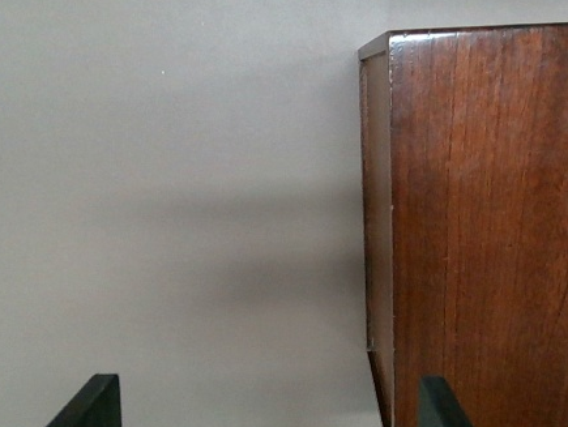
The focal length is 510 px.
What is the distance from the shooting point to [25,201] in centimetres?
56.3

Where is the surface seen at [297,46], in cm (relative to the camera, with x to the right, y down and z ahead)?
(1.3, -17.0, 50.9)

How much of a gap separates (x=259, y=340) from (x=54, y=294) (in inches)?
9.48

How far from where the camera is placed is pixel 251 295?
0.581 meters

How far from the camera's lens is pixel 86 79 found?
52.6 centimetres

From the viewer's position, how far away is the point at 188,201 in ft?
1.822

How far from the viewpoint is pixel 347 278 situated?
57.1cm

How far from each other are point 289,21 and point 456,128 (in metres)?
0.254

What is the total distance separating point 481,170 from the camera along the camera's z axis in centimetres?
32.5

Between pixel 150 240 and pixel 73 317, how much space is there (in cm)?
13.4

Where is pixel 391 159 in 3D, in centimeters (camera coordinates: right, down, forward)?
(7.0, -3.5, 32.6)

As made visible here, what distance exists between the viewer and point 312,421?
620 mm

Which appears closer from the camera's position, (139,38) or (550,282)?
(550,282)

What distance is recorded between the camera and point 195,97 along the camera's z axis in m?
0.526

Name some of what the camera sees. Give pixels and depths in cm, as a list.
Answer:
- box (546, 244): 33.7 cm

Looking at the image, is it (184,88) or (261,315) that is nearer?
(184,88)

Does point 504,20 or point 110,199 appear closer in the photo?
point 504,20

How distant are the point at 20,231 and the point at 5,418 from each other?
24.3cm
